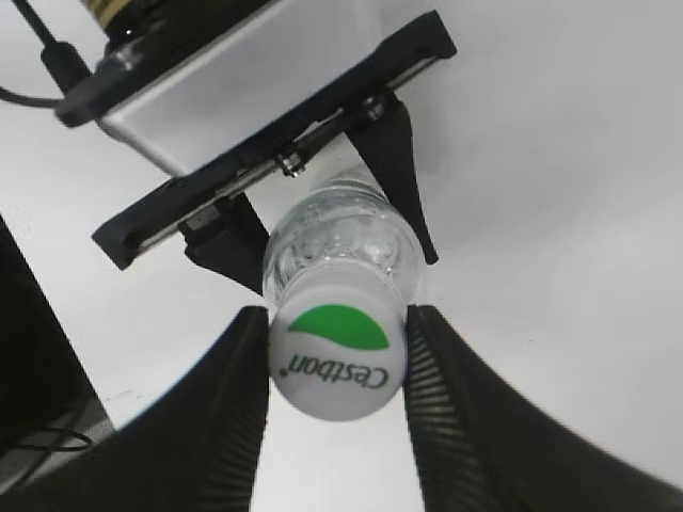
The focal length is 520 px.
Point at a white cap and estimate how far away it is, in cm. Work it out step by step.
Position in the image: (337, 335)
Edge pixels: (337, 261), (337, 420)
Size in the image = 420 - 261 = 159 px
Real size: about 3.4 cm
Depth = focal length * real size / size in the image = 520 * 3.4 / 159 = 11.1 cm
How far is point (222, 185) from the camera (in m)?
0.201
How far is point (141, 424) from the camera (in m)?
0.075
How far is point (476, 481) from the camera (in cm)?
6.7
